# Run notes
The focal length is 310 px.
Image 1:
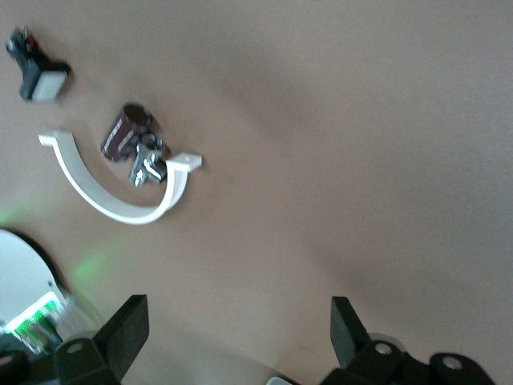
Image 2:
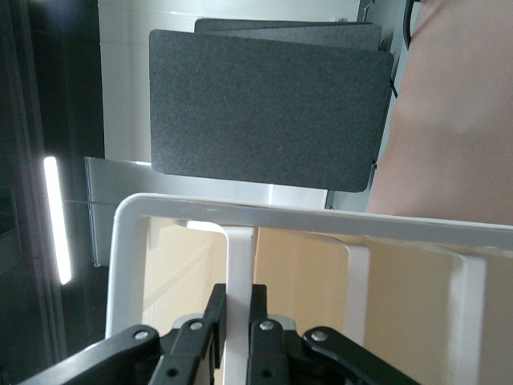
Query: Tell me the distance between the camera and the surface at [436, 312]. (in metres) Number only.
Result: 0.190
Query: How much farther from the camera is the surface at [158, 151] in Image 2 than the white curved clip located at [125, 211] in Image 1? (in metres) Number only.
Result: 2.297
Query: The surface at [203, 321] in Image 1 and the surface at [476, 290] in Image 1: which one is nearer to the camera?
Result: surface at [476, 290] in Image 1
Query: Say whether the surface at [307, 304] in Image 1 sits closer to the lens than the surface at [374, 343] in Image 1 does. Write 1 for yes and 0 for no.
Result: 0
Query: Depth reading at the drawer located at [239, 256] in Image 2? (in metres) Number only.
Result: 0.155
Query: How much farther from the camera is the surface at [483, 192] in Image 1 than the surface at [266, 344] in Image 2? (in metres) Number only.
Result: 0.130
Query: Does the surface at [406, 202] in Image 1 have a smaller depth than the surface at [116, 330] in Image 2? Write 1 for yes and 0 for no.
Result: 0
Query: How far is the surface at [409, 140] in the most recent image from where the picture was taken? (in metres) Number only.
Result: 0.478
